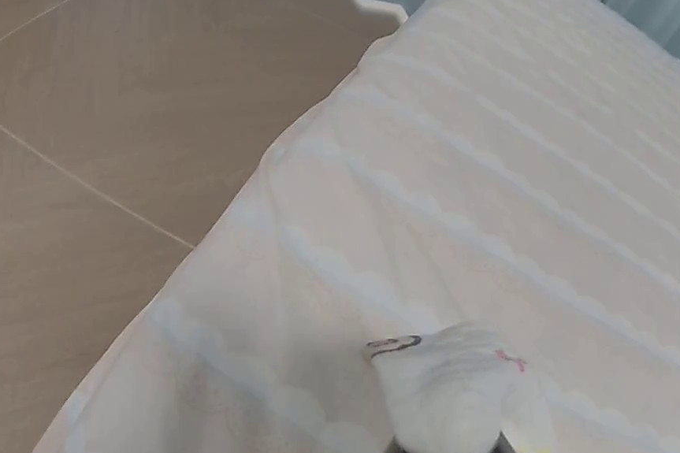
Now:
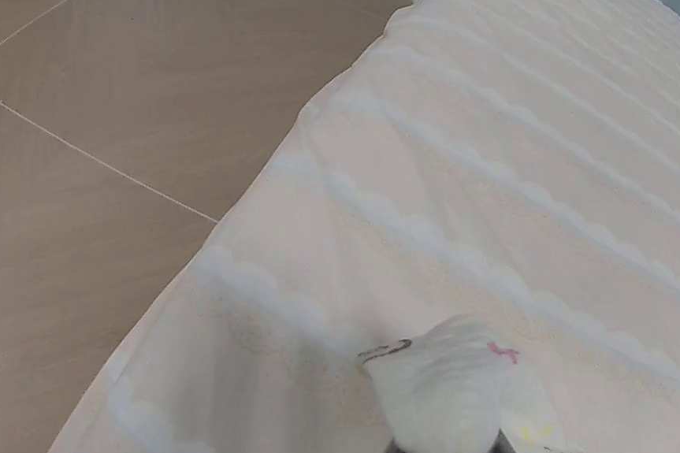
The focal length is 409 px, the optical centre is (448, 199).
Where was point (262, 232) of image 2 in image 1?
[214, 288]
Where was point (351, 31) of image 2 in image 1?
[336, 52]
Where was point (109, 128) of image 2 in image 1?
[87, 143]
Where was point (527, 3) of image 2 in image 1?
[505, 38]
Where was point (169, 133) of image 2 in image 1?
[147, 151]
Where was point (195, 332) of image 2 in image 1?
[145, 388]
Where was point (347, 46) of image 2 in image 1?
[330, 68]
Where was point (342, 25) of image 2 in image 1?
[326, 46]
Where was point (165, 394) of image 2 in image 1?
[116, 447]
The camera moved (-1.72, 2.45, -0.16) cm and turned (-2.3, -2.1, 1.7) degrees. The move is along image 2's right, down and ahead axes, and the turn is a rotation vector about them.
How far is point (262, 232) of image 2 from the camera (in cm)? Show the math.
Same point in image 1: (214, 288)
Lens distortion: too large to triangulate
Estimated depth ≈ 19.9 cm
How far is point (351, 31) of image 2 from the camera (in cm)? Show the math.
Same point in image 1: (336, 52)
Lens distortion: too large to triangulate
Estimated depth ≈ 105.9 cm
